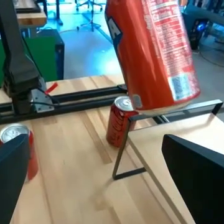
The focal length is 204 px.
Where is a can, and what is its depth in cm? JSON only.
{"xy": [152, 52], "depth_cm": 16.7}
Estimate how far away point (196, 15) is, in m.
2.976
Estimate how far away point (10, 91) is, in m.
0.510
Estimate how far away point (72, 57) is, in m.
2.827
